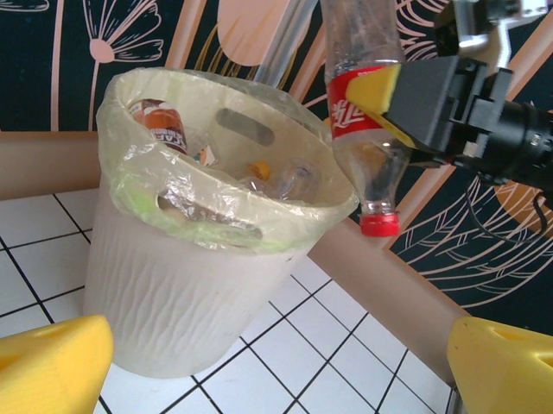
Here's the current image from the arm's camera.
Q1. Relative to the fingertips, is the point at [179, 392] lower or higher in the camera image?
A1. lower

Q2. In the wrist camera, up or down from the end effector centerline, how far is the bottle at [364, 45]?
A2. 3 inches up

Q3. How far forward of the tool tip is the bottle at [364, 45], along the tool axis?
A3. 8 inches

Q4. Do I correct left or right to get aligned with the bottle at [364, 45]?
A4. right

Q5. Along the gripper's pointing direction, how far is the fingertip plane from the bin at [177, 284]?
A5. 7 inches

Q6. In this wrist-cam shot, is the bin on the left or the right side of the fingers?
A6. left

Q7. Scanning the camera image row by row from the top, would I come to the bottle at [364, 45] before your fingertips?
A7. yes

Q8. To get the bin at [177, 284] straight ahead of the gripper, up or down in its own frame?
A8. down

